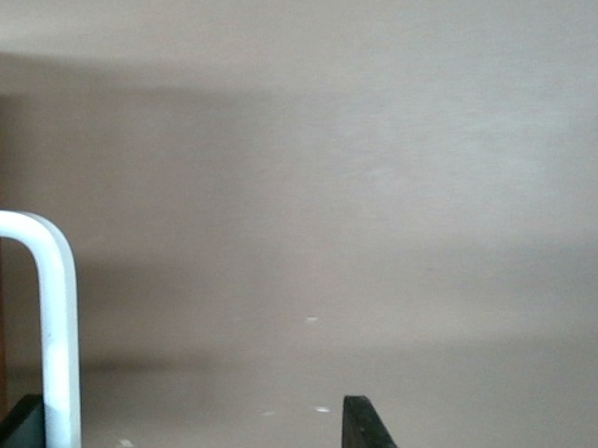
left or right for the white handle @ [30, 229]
Left
